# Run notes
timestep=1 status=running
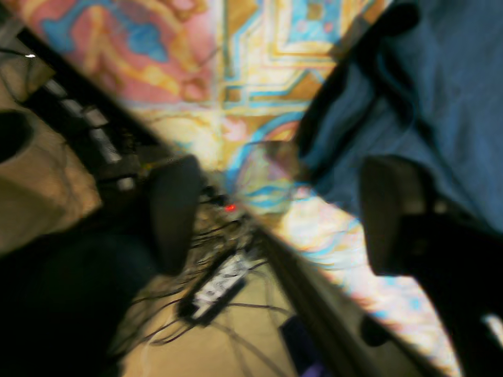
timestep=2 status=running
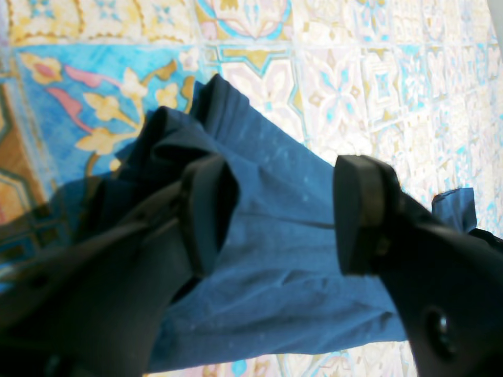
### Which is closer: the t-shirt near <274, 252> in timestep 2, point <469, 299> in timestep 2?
point <469, 299> in timestep 2

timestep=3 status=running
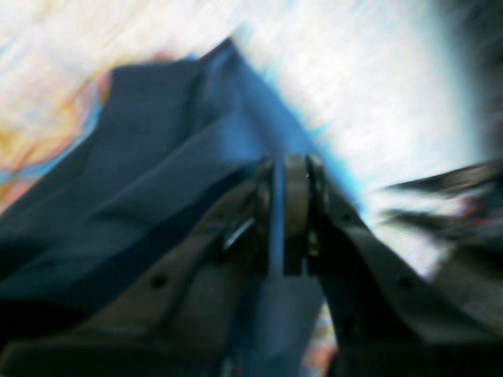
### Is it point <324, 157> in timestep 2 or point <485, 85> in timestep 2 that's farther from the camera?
point <485, 85> in timestep 2

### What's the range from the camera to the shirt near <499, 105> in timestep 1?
6.6 inches

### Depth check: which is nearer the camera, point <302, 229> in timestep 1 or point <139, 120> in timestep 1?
point <139, 120> in timestep 1

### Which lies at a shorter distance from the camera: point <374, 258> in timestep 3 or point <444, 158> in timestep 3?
point <374, 258> in timestep 3

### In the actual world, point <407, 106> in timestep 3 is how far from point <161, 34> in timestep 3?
14.7 inches

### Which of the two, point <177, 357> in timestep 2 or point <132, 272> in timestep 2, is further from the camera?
point <177, 357> in timestep 2

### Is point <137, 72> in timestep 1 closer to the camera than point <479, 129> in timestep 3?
yes

